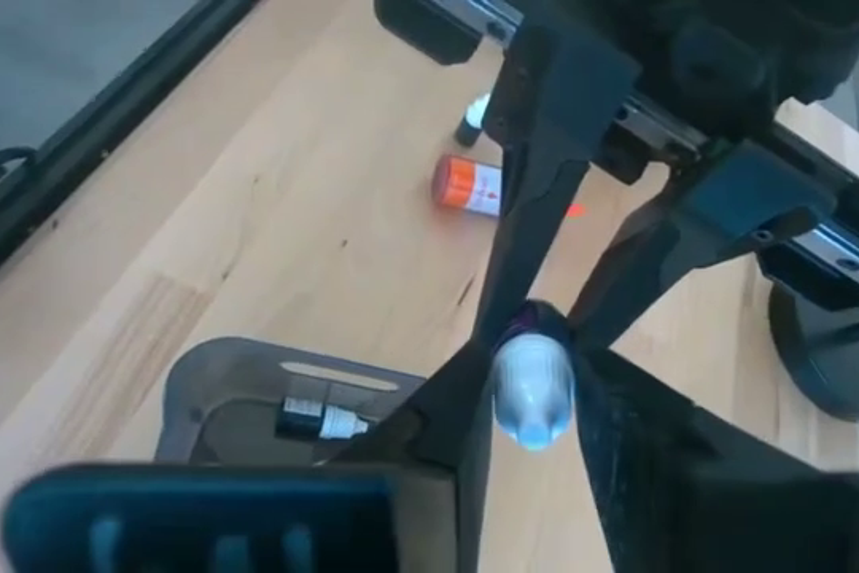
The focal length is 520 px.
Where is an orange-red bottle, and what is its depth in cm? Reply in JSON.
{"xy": [474, 183], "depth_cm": 37.4}
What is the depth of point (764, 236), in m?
0.147
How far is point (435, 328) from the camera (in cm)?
35.1
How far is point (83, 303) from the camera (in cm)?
27.6
